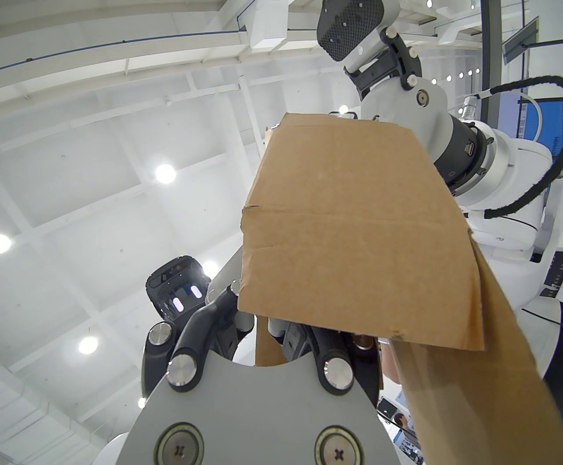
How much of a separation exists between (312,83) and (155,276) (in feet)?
15.634

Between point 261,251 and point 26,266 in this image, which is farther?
point 26,266

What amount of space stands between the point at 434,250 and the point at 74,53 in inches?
151.82

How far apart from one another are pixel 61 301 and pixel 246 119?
4.103 meters

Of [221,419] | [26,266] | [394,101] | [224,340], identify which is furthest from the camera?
[26,266]

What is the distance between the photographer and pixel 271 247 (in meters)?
0.071

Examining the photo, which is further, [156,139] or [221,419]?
[156,139]

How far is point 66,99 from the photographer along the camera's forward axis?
8.685 feet

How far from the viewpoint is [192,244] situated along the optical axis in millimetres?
3761

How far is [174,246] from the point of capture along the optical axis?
3.650 m

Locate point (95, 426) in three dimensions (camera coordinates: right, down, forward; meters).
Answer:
(-3.150, 3.663, 3.777)

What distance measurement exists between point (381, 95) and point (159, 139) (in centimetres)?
373.9

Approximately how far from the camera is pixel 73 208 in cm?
295.6

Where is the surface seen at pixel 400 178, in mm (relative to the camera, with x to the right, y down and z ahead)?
(57, -22, 83)

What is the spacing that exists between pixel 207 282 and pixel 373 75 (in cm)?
53.9

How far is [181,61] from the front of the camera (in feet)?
9.965

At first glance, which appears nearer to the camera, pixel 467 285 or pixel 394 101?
pixel 467 285

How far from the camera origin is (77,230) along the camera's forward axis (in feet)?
9.936

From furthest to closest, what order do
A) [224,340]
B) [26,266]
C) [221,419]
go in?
[26,266] → [224,340] → [221,419]

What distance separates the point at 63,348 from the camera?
10.877 ft

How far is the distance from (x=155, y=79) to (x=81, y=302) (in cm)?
360.7

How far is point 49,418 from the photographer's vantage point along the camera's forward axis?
307.9 cm

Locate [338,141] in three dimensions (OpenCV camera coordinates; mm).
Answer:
(37, -46, 103)
